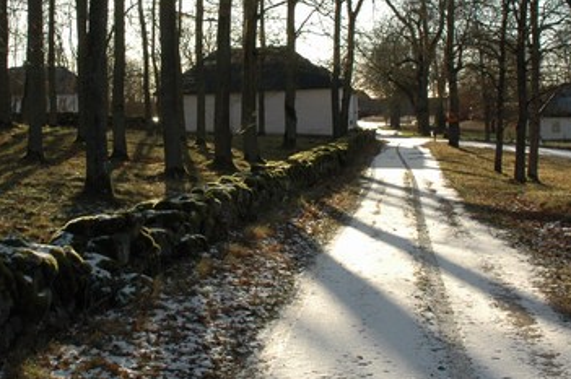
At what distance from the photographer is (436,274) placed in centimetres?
954

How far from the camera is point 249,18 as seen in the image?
20529mm

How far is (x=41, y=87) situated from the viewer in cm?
1919

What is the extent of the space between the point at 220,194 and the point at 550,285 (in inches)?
189

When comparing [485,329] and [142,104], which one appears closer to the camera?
[485,329]

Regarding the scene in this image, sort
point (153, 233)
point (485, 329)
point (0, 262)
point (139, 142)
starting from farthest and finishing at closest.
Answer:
point (139, 142) > point (153, 233) > point (485, 329) > point (0, 262)

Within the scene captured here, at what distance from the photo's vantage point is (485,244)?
11.7 m

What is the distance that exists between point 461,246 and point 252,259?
3060 mm

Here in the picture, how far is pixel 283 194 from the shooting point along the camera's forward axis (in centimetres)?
1657

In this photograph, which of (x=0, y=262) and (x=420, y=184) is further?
(x=420, y=184)

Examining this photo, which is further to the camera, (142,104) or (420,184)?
(142,104)

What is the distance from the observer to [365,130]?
159 ft

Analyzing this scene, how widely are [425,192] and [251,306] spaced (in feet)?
41.3

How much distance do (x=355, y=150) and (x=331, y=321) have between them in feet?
90.3

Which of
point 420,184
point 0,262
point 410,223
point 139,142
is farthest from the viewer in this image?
point 139,142

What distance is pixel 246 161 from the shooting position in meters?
23.0

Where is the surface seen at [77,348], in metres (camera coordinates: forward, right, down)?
(6.13, -1.56, 1.19)

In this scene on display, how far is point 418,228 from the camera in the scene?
13411 mm

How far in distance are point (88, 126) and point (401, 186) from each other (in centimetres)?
1046

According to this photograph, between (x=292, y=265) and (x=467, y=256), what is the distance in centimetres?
231

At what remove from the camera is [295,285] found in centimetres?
889

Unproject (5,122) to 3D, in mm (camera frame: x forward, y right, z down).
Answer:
(26866, -9453, -2223)

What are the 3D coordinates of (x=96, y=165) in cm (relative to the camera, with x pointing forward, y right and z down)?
(1346, -314, -40)
